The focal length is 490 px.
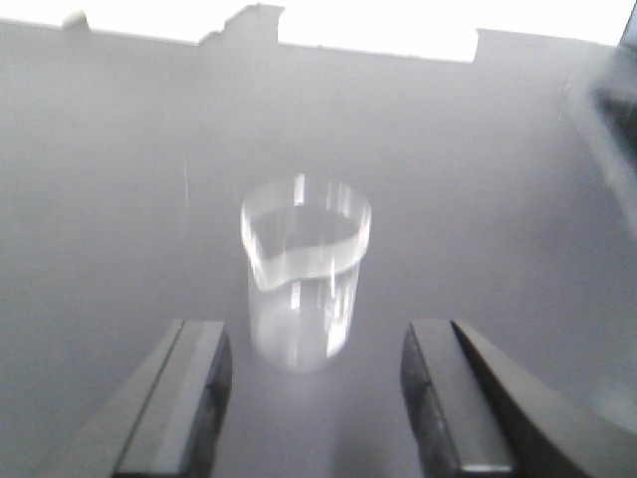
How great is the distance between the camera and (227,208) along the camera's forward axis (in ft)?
1.015

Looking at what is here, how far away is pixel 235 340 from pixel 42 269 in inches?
4.46

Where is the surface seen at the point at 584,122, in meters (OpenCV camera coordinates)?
(0.238, -0.090, 0.443)

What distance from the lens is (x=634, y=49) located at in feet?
2.050

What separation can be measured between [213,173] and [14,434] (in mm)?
195

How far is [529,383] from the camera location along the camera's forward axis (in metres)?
0.086

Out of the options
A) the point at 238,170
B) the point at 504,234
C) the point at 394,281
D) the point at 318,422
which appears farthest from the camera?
the point at 238,170

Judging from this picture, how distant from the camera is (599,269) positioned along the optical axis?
285mm

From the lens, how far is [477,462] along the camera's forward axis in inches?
2.99

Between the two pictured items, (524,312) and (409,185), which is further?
(409,185)

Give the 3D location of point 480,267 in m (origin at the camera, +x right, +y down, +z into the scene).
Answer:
(0.092, 0.025, 0.281)

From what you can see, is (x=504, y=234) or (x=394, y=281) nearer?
(x=394, y=281)

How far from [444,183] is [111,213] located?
0.728ft

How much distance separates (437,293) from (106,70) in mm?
387

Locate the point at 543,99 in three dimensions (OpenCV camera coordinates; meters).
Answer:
(0.220, -0.122, 0.483)

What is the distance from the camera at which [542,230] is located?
1.025ft

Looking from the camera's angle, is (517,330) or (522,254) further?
(522,254)

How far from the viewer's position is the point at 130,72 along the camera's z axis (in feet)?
1.555

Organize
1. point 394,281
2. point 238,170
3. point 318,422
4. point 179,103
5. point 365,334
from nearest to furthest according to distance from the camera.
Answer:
point 318,422 → point 365,334 → point 394,281 → point 238,170 → point 179,103

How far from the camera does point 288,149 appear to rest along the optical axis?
37.3cm

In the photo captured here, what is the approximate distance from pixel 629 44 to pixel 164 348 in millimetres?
733

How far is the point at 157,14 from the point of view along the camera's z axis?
0.538 m

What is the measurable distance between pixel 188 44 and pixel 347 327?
0.422 meters
